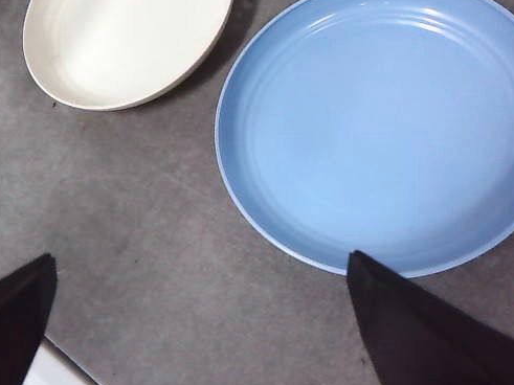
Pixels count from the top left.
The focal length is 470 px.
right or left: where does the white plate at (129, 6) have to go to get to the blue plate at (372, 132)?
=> Right
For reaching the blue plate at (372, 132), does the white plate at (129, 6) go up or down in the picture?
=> Down
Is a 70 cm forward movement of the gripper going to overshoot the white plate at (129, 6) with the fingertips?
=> Yes
